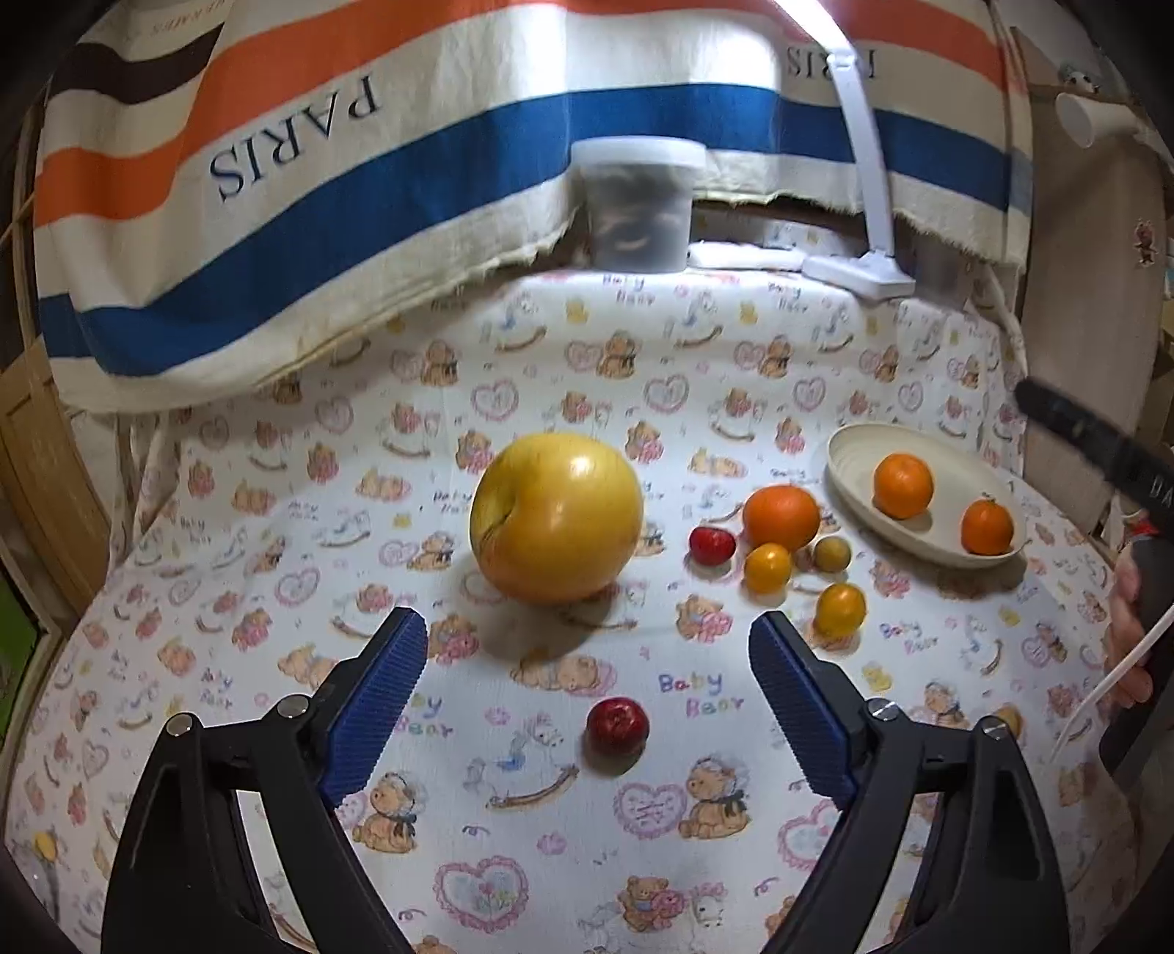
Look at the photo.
Scanning the image from left to right, is the large orange located at (780, 514) passed before the big yellow fruit located at (556, 518)?
[a] yes
[b] no
b
If y coordinates were measured upward from the bottom edge of the photo, which of the red cherry fruit located at (617, 723) or the big yellow fruit located at (556, 518) would have the smaller y?
[a] the red cherry fruit
[b] the big yellow fruit
a
Photographed from the same distance, which would take up fewer pixels in the image, the red cherry fruit located at (617, 723) or the big yellow fruit located at (556, 518)?
[a] the big yellow fruit
[b] the red cherry fruit
b
If a crop mistakenly cut the part of the plate located at (858, 448) out of the photo, which half was removed, right or left?
[a] right
[b] left
a
